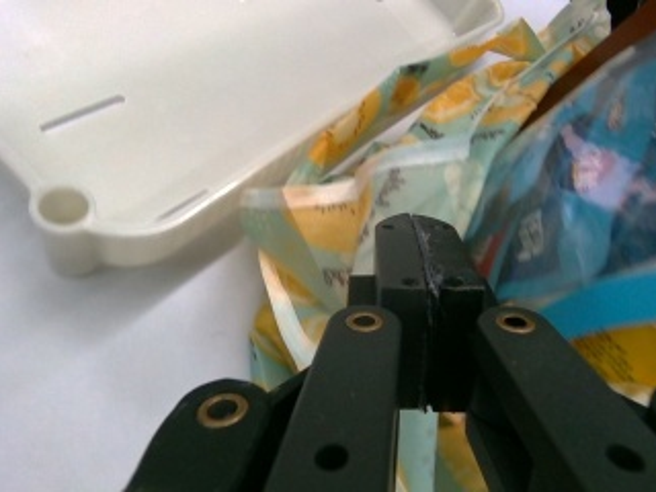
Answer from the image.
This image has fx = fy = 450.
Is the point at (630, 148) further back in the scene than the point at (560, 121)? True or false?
false

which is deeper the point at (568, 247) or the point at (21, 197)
point at (21, 197)

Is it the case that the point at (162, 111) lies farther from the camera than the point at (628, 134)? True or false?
true

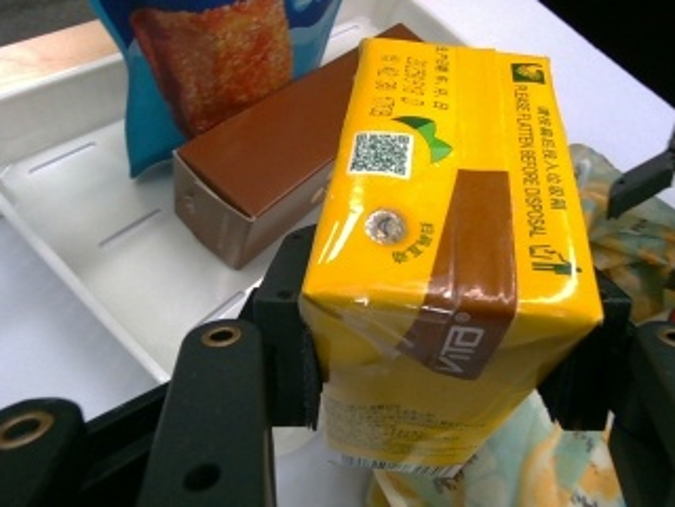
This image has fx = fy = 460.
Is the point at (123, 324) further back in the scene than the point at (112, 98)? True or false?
false

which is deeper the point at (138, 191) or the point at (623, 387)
point at (138, 191)

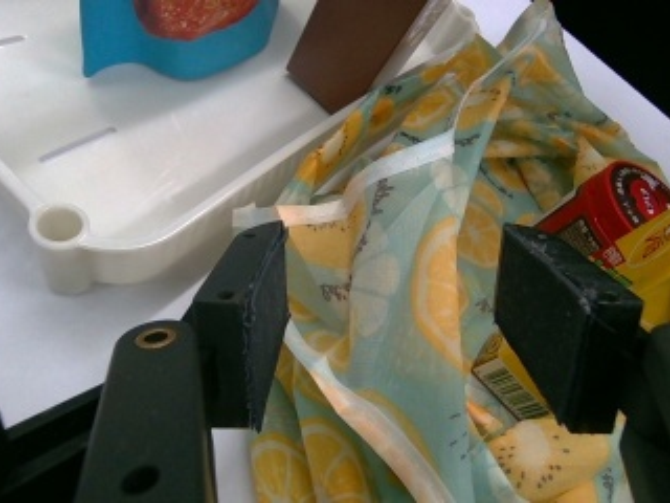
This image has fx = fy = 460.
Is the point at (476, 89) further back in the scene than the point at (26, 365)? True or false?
true

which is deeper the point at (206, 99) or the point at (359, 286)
point at (206, 99)

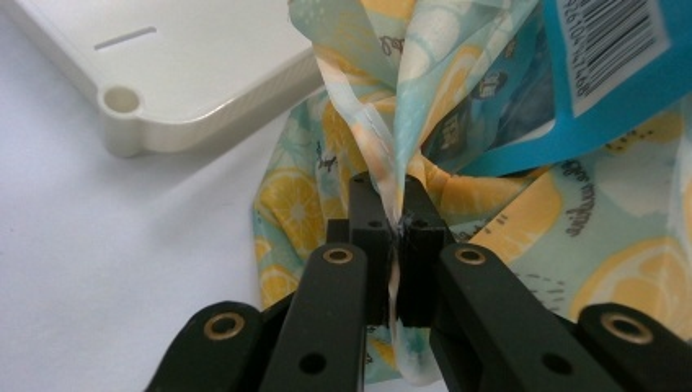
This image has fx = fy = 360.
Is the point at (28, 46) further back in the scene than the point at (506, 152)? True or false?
true

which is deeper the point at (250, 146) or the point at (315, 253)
point at (250, 146)

